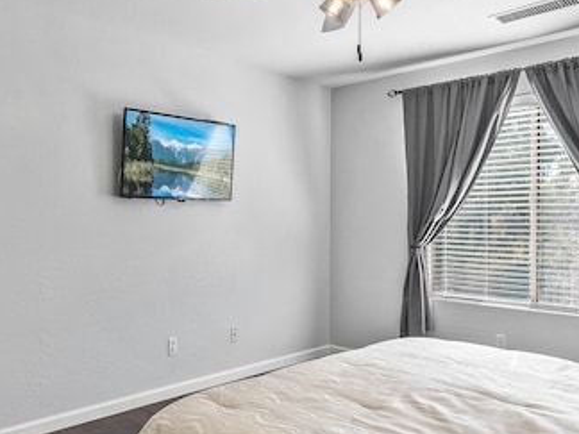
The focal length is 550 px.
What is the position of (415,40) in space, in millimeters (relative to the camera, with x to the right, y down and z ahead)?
(864, -1250, 4085)

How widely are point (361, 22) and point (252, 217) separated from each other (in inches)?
68.2

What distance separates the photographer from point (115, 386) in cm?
353

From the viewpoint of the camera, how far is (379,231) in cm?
500

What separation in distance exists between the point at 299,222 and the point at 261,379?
2811 millimetres

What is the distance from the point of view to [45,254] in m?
3.16

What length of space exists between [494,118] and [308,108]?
1.58 metres

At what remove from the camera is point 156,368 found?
3.79 meters

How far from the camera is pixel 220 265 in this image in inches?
169

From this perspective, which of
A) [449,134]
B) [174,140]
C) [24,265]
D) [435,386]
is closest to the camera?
[435,386]

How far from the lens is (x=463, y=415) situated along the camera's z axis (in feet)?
6.62

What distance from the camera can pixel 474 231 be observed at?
15.0 ft

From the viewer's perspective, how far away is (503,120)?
14.3 ft

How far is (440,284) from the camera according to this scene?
4.72 metres

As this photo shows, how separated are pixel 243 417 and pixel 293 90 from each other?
3.63 metres

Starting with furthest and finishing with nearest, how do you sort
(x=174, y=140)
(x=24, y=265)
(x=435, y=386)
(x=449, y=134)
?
(x=449, y=134) > (x=174, y=140) > (x=24, y=265) > (x=435, y=386)

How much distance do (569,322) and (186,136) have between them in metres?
2.94

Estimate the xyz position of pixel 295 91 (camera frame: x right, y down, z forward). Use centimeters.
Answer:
(3, -112, 501)

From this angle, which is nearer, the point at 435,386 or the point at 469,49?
the point at 435,386

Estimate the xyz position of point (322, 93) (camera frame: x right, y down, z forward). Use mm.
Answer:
(283, -1155, 5280)

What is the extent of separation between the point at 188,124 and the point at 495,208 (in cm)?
242

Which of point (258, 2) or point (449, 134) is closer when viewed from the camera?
point (258, 2)

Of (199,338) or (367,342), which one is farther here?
(367,342)
